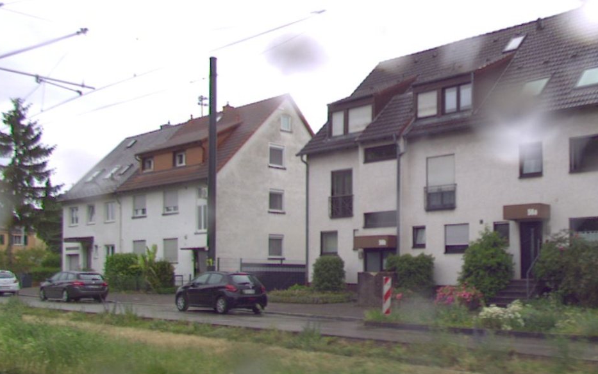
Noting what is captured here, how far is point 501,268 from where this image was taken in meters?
21.5

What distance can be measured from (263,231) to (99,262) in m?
14.6

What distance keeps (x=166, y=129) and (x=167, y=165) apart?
10.6m

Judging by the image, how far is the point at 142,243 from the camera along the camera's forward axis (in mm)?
43594

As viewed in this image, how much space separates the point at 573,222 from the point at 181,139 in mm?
30037

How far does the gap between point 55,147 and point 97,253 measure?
1401cm

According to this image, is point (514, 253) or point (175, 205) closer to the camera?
point (514, 253)

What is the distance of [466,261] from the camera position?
24.0 meters

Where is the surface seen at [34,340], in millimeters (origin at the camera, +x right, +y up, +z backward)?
(-3915, -2271, -10355)

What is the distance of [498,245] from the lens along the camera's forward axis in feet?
71.8

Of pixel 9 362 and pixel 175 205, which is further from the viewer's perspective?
pixel 175 205

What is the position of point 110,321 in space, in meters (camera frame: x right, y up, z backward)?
(-5.09, -3.62, -18.59)

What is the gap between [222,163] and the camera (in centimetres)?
3790

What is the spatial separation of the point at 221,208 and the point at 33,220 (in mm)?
25110

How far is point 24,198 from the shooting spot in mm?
57663

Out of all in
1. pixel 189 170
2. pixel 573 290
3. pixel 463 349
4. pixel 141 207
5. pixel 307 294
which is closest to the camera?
pixel 463 349

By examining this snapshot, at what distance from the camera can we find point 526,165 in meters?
22.5

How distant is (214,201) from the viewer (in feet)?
104

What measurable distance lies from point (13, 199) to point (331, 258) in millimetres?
38508

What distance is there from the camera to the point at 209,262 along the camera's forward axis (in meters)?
31.2

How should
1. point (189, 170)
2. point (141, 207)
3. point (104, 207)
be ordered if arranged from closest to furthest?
point (189, 170)
point (141, 207)
point (104, 207)

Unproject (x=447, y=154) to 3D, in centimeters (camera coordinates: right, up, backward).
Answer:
(593, 130, -2520)

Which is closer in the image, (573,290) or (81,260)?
(573,290)
